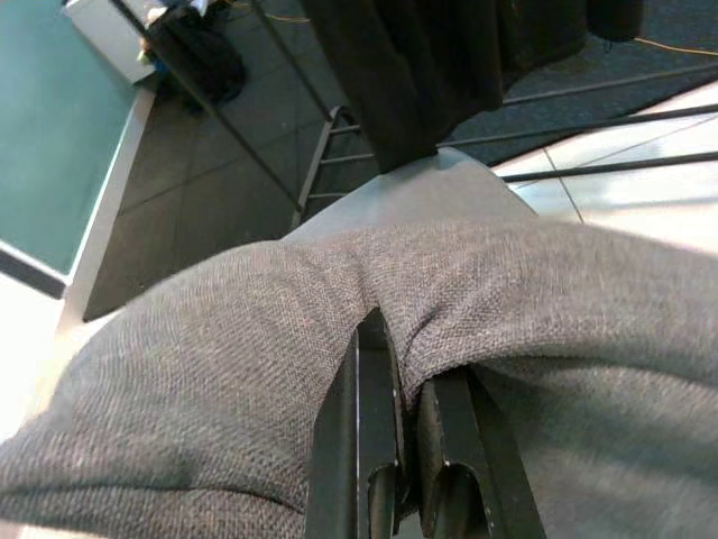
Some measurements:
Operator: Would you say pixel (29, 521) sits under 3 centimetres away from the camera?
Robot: no
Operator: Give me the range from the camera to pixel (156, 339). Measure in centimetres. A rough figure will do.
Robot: 10 centimetres
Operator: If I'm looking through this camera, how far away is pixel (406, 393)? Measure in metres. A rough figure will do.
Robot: 0.08 metres
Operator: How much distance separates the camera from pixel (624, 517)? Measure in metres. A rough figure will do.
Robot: 0.10 metres
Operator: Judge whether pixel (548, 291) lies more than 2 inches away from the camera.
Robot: yes
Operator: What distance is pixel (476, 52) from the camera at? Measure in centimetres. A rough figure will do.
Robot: 49 centimetres
